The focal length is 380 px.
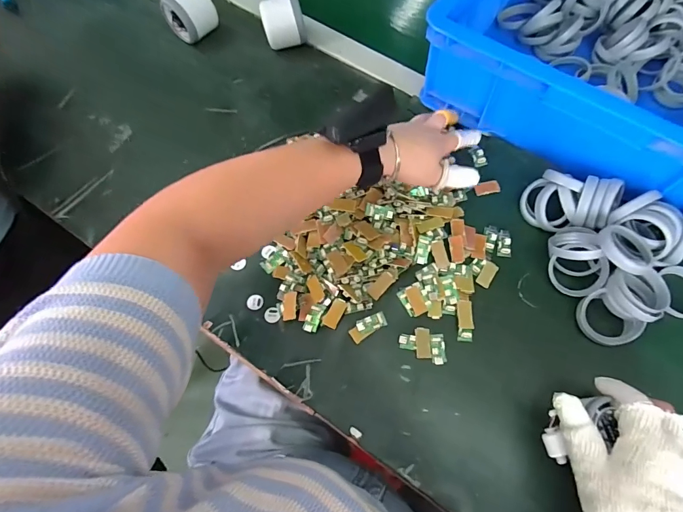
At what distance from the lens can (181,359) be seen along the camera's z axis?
9.62 inches

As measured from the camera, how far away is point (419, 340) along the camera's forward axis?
390 mm

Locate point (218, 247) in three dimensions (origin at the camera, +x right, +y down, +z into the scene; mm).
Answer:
(-93, -6, 300)

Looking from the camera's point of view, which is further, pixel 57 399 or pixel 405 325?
pixel 405 325

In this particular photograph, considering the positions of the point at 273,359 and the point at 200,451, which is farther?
the point at 200,451

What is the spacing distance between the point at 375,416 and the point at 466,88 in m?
0.406

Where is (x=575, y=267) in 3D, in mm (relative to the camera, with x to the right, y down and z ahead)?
(274, 14, 420)

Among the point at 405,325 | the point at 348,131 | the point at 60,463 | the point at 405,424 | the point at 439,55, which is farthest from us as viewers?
the point at 439,55

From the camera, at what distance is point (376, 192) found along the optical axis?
460 mm

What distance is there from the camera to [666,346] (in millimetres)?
382

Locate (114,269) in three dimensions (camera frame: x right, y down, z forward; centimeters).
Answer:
(-13.8, 0.9, 24.4)

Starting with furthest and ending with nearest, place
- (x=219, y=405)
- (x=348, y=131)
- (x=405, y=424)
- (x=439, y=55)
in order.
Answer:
(x=219, y=405) > (x=439, y=55) > (x=405, y=424) > (x=348, y=131)

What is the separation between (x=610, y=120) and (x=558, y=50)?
233 mm

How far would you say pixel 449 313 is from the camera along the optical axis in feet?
1.328

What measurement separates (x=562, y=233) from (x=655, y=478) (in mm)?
254

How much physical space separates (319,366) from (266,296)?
100 millimetres

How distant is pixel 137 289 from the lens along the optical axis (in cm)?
23.8

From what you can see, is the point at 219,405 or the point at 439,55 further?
the point at 219,405

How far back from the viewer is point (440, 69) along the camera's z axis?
0.477m

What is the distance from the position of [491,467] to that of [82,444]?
329 millimetres

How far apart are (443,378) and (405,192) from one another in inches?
8.66

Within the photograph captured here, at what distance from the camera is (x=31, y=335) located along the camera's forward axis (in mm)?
206

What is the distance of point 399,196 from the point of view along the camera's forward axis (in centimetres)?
45.2
